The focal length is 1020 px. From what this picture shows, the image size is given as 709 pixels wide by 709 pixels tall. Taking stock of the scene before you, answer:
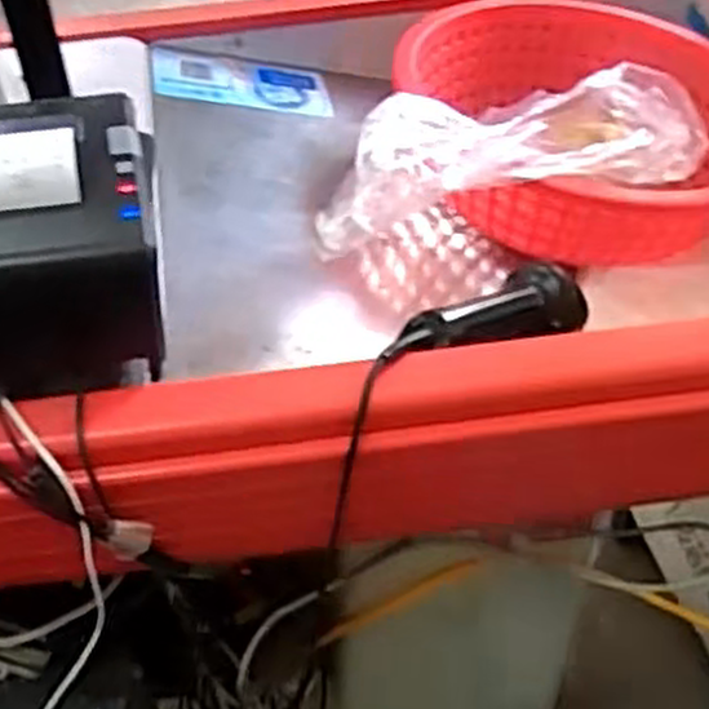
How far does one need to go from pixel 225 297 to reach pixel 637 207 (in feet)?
1.028

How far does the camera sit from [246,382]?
632mm

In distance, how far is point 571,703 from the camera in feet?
4.650

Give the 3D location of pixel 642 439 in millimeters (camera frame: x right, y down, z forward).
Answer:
(181, 52, 679)

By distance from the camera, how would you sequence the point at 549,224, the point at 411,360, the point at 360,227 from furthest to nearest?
the point at 549,224 → the point at 360,227 → the point at 411,360

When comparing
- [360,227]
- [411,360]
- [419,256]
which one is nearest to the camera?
[411,360]

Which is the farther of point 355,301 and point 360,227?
point 355,301

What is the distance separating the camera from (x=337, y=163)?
918mm

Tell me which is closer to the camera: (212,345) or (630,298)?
(212,345)

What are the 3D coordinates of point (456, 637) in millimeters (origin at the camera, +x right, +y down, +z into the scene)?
(94, 270, 1023)

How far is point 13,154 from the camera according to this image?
56.2 centimetres

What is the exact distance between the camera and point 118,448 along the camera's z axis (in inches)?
24.04

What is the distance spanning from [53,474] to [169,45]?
1.833 ft

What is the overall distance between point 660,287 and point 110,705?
0.552 metres

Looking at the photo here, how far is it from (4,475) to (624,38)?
733 millimetres

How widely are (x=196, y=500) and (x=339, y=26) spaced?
22.25 inches

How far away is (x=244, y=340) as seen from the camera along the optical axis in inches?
27.88

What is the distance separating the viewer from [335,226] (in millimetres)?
696

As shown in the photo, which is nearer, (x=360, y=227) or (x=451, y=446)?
(x=451, y=446)

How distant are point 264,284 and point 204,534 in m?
0.194

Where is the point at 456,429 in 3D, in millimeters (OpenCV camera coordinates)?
(61, 45, 644)

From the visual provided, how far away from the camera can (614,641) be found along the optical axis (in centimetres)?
143.1

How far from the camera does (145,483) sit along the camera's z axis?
0.623m
